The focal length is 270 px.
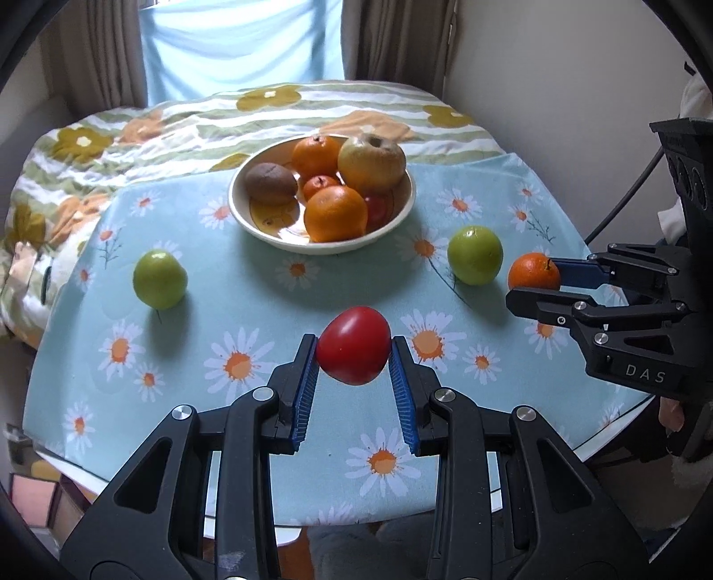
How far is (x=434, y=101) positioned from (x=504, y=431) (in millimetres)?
1278

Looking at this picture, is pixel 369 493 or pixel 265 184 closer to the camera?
pixel 369 493

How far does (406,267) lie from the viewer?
257 mm

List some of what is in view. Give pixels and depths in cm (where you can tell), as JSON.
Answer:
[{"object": "kiwi", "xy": [272, 184], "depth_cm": 25.8}, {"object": "tomato", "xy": [354, 345], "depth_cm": 10.3}, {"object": "daisy cloth", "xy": [250, 285], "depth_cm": 23.4}, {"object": "flowered bedspread", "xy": [311, 101], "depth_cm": 86.4}, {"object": "bowl", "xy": [250, 219]}, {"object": "large yellowish apple", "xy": [372, 161], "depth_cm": 25.0}]

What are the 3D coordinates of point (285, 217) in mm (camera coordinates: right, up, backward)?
(-72, 57, -275)

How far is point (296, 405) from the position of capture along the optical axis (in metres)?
0.075

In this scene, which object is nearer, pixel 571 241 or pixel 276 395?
pixel 276 395

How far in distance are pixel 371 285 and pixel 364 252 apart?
0.038 m

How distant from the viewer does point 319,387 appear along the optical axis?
189mm

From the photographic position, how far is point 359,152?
0.249m

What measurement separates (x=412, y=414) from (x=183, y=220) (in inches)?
12.44

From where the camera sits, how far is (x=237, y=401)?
72mm

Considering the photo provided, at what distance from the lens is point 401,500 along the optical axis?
5.46 inches

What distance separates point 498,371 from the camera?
20.1 cm

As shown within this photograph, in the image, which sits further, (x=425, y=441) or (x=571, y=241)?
(x=571, y=241)

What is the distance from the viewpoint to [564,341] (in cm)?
21.8

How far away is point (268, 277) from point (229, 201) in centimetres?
8.7

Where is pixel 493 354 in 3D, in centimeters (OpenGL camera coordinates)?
(12.1, -7.1, -21.0)
